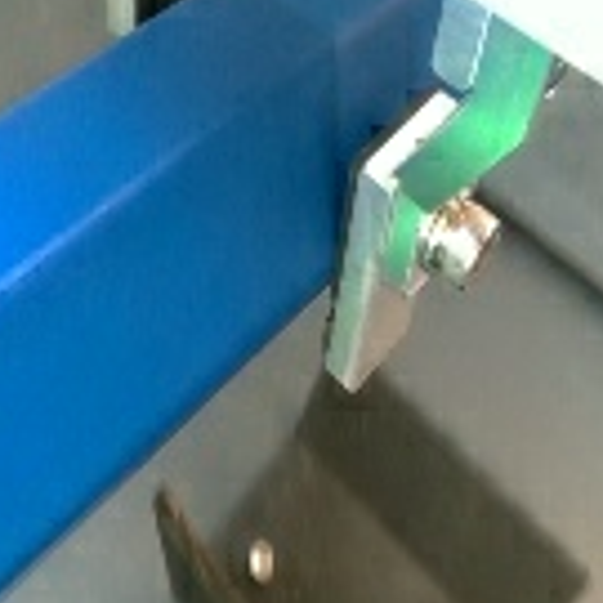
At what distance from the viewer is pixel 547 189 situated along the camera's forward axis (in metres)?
0.37

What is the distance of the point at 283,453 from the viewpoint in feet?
1.02

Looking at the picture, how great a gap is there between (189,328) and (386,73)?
0.06m

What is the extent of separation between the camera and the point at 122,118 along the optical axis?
113 millimetres

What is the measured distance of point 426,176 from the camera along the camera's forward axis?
121mm

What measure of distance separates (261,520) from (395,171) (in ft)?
0.65

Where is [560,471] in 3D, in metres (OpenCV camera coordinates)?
(0.115, 0.058, 0.325)

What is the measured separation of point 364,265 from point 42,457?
61mm

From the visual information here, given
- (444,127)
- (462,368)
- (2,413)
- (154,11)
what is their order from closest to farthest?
1. (2,413)
2. (444,127)
3. (154,11)
4. (462,368)

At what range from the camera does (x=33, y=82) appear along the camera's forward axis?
0.39 meters

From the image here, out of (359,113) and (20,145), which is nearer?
(20,145)

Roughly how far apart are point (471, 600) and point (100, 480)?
0.21m

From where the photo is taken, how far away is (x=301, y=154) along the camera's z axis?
12.9cm

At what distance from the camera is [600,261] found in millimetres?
363

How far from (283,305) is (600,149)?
276 mm

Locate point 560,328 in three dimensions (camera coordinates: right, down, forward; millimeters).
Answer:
(126, 11, 362)

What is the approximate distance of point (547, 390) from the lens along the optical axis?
345 mm

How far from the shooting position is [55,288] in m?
0.10

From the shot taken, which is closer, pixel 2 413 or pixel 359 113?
pixel 2 413

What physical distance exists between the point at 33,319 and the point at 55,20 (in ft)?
1.12

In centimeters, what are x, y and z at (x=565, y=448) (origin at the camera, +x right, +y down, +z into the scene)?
(11.9, 5.1, 33.1)

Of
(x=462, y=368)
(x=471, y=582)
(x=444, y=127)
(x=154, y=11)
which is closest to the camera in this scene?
(x=444, y=127)

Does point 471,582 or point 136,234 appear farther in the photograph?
point 471,582
